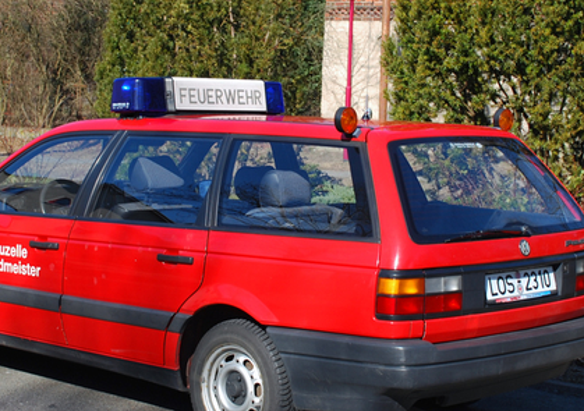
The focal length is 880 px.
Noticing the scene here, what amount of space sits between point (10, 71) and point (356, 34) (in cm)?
1146

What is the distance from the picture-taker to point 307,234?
4198mm

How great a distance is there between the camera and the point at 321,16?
115 ft

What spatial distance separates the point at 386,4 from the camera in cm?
1794

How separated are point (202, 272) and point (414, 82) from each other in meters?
3.80

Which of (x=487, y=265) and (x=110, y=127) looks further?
(x=110, y=127)

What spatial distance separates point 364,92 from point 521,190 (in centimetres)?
2610

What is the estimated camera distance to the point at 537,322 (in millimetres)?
4407

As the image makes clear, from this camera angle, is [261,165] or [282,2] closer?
[261,165]

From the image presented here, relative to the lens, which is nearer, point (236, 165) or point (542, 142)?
point (236, 165)

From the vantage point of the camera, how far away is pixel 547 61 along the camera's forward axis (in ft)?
22.5

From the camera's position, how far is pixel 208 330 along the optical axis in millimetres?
4523

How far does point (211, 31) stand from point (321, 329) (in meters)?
15.7

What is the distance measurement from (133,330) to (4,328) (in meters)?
1.09

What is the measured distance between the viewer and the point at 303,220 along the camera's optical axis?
14.1ft

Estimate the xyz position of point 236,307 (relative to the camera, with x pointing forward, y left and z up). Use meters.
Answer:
(4.32, 0.27, -0.50)

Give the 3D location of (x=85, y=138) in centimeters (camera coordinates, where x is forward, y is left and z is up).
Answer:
(532, 126, 41)

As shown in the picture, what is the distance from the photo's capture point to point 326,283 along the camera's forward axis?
4.03m

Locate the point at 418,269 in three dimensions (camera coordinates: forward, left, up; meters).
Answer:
(3.91, -0.56, -0.28)

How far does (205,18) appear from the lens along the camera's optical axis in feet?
61.9

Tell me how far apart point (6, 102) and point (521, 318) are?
25265 millimetres

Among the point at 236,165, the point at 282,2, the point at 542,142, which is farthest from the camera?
the point at 282,2

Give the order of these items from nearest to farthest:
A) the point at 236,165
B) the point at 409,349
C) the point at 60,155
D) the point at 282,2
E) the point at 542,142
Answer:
the point at 409,349 < the point at 236,165 < the point at 60,155 < the point at 542,142 < the point at 282,2
